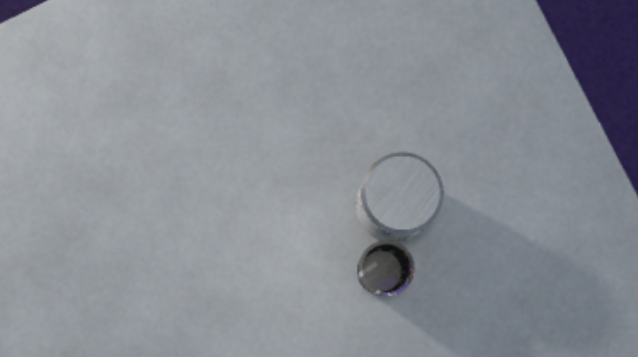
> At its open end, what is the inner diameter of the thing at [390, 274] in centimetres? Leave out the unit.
4.5
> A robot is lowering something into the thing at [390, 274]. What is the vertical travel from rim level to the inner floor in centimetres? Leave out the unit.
7.8
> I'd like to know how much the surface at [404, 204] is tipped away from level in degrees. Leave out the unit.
0
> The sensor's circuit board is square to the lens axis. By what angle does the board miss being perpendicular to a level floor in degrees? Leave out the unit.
82
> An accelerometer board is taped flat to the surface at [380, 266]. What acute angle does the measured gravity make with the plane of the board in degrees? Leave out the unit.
90
